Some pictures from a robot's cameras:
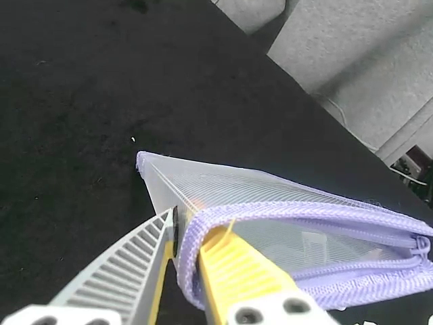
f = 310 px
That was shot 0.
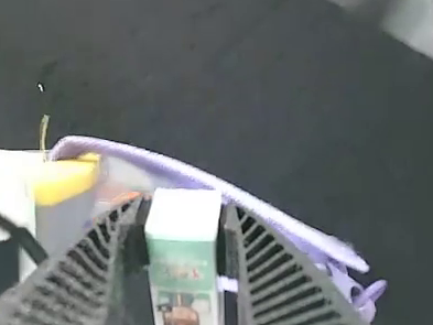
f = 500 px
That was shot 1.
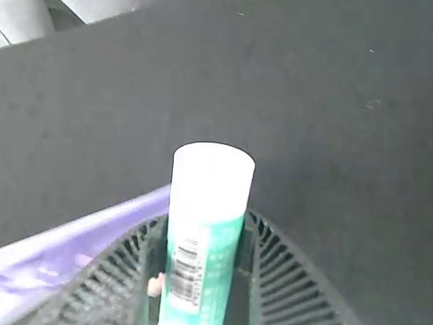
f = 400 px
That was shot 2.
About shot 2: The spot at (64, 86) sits 496 mm from the camera.
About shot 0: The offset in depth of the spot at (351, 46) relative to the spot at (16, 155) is 250 mm.
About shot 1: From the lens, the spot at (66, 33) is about 482 mm away.
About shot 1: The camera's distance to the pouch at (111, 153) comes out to 221 mm.
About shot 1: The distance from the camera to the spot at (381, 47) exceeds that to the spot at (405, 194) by 63 mm.
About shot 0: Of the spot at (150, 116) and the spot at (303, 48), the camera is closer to the spot at (150, 116).
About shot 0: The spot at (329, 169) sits 393 mm from the camera.
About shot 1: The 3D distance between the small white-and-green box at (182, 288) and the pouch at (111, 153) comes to 104 mm.
